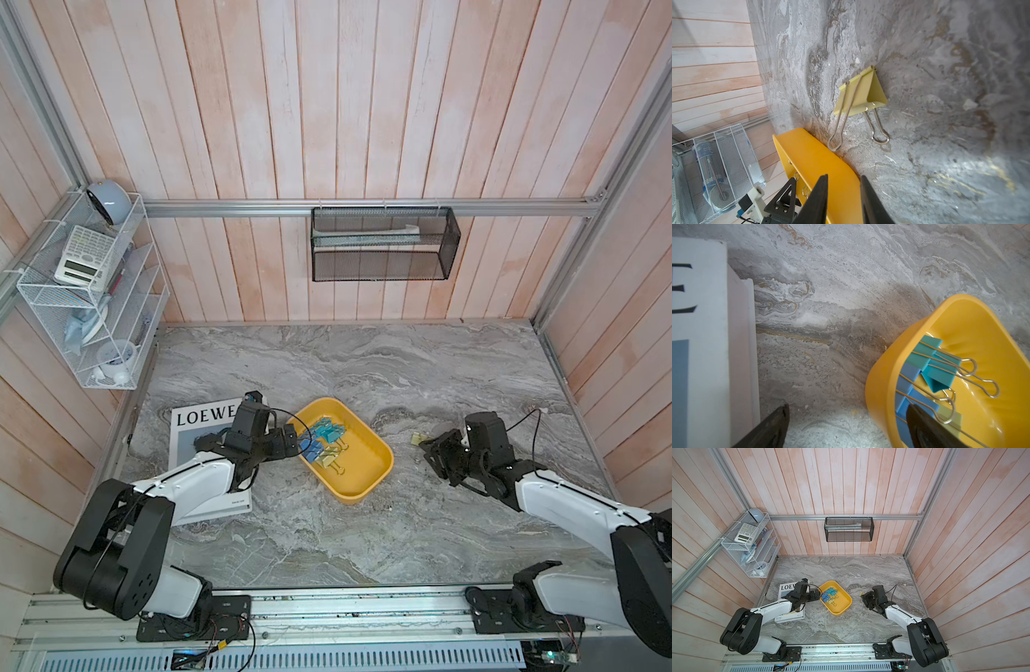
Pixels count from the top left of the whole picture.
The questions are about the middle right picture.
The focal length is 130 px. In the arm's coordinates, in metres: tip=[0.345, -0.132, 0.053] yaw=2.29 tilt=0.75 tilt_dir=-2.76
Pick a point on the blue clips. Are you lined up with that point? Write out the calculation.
Blue clips: at (906, 377)
Going straight down, the gripper lands at: (838, 397)
Offset right in the picture ≈ 0.068 m
Offset up in the picture ≈ 0.018 m
Picture right, in the arm's axes = (cos(yaw), sin(yaw)) = (cos(2.29), sin(2.29)) = (-0.659, 0.752)
Picture up, in the arm's axes = (-sin(yaw), cos(yaw)) = (-0.752, -0.659)
Move = offset right × picture right + offset up × picture up = 0.068 × (-0.659, 0.752) + 0.018 × (-0.752, -0.659) = (-0.058, 0.039) m
Goal = tip + move = (0.345, -0.132) + (-0.058, 0.039) = (0.287, -0.093) m
Length of the move = √((-0.058)² + 0.039²) = 0.070 m
Lined up (within 0.02 m)? 0.070 ≥ 0.02, so no
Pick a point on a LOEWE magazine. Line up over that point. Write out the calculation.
LOEWE magazine: at (706, 321)
Going straight down, the gripper lands at: (838, 397)
Offset right in the picture ≈ -0.094 m
Offset up in the picture ≈ 0.055 m
Picture right, in the arm's axes = (cos(yaw), sin(yaw)) = (cos(2.29), sin(2.29)) = (-0.659, 0.752)
Picture up, in the arm's axes = (-sin(yaw), cos(yaw)) = (-0.752, -0.659)
Move = offset right × picture right + offset up × picture up = -0.094 × (-0.659, 0.752) + 0.055 × (-0.752, -0.659) = (0.021, -0.107) m
Goal = tip + move = (0.345, -0.132) + (0.021, -0.107) = (0.366, -0.239) m
Length of the move = √(0.021² + (-0.107)²) = 0.109 m
Lined up before the move (within 0.02 m)? 0.109 ≥ 0.02, so no
